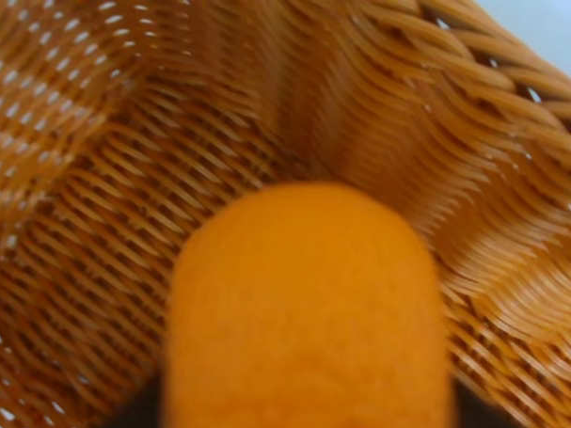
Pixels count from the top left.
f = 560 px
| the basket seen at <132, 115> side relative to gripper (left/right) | left |
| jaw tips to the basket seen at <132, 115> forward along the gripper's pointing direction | 9.9 centimetres |
